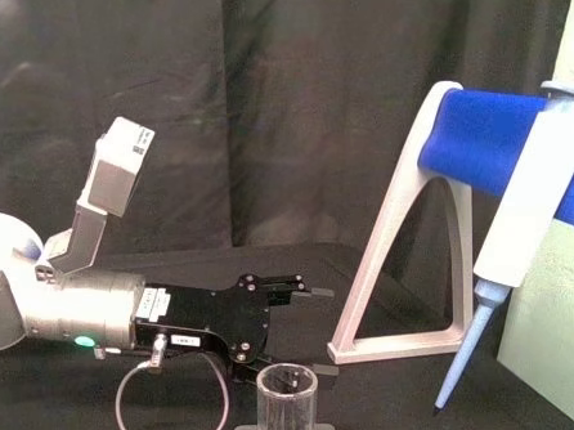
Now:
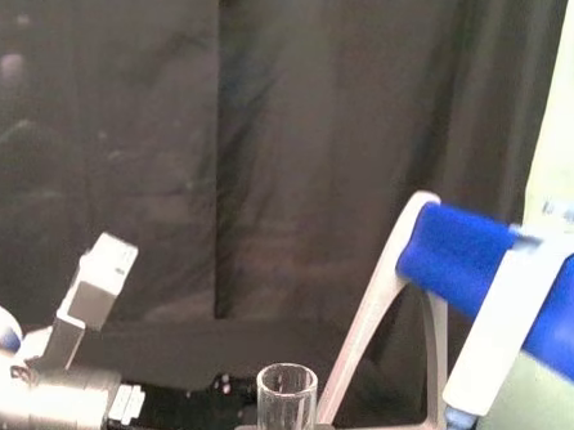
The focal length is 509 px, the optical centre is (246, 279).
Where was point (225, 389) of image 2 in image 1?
[250, 288]
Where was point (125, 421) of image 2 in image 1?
[153, 319]
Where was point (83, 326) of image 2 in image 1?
[104, 213]
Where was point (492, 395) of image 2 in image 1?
[524, 266]
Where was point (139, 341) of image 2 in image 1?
[159, 270]
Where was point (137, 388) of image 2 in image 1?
[162, 290]
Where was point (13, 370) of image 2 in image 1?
[38, 271]
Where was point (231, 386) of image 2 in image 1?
[255, 285]
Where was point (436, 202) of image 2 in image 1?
[458, 88]
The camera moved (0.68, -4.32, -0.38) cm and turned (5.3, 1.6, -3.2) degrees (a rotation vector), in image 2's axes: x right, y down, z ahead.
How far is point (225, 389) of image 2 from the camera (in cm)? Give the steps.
Same point in image 1: (250, 288)
Lens distortion: small
With the camera's turn undone = (250, 288) rotated by (-5.3, -1.6, 3.2) degrees = (234, 335)
Parallax in y = 335 − 389 = -54 px
Pixels from centre = 335 − 279 = 56 px
Depth = (focal length × move down − pixels from centre × move ahead) / parallax = (509 × (-4.32) − 56 × (-0.38)) / (-54) = (-2198.88 − (-21.28)) / (-54) = -2177.6 / (-54) = 40.3 cm
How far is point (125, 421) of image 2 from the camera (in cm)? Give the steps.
Same point in image 1: (153, 319)
Lens distortion: small
With the camera's turn undone = (153, 319) rotated by (-5.3, -1.6, 3.2) degrees = (134, 361)
Parallax in y = 361 − 421 = -60 px
Pixels from centre = 361 − 279 = 82 px
Depth = (focal length × move down − pixels from centre × move ahead) / parallax = (509 × (-4.32) − 82 × (-0.38)) / (-60) = (-2198.88 − (-31.16)) / (-60) = -2167.72 / (-60) = 36.1 cm
